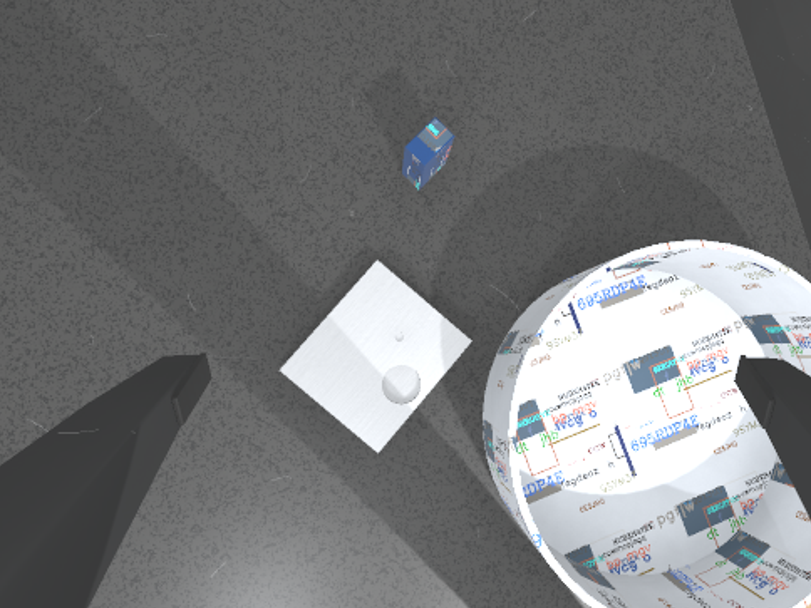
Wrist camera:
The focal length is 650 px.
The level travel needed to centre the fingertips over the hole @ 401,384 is 2.2 cm.
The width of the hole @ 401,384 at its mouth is 2.8 cm.
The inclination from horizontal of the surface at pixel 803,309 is 90°.
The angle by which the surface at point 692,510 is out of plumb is 90°.
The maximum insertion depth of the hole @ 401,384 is 0.6 cm.
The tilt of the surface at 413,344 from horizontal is 1°.
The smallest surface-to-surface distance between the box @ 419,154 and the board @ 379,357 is 6.5 cm.
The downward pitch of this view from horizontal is 86°.
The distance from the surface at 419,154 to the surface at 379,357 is 14.7 cm.
